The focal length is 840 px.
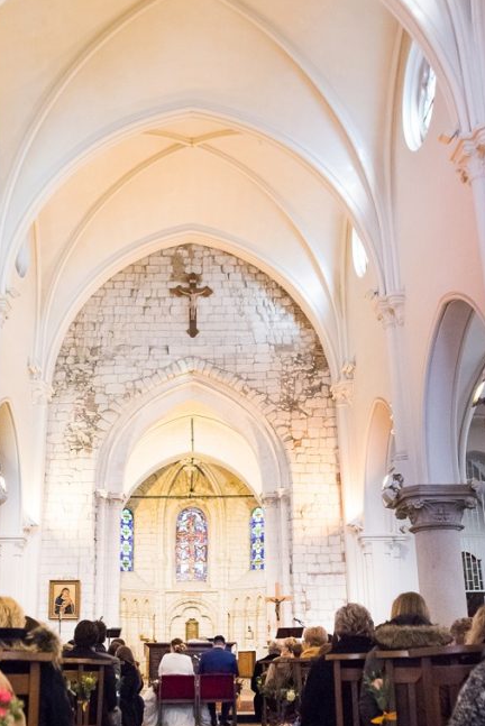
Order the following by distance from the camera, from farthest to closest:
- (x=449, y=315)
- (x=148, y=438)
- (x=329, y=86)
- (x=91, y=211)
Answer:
(x=148, y=438) → (x=91, y=211) → (x=329, y=86) → (x=449, y=315)

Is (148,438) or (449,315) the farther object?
(148,438)

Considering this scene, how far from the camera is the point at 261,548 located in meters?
29.9

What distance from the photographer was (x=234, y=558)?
3049cm

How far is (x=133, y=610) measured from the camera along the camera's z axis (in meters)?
29.0

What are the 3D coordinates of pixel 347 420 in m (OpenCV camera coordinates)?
(2.16, 1.20, 17.42)

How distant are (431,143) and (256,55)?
4.14m

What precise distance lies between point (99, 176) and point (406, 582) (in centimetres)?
1003

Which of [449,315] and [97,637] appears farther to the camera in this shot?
[449,315]

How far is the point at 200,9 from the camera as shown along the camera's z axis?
13562 mm

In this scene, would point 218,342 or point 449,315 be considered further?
point 218,342

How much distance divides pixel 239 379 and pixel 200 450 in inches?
455

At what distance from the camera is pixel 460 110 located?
30.6ft

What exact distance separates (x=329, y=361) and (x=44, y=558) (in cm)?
718

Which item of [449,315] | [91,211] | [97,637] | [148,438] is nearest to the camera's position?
[97,637]

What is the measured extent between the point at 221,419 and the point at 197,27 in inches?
424

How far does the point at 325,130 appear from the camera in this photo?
46.5 ft

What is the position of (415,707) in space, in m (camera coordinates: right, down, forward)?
(1.01, 2.01, 4.84)

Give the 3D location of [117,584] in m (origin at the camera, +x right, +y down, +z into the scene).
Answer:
(-2.70, 4.78, 17.69)

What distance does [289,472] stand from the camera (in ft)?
57.6

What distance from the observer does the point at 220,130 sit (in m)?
16.6

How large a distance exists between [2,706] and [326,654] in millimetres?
3467

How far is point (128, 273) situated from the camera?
18.9 meters
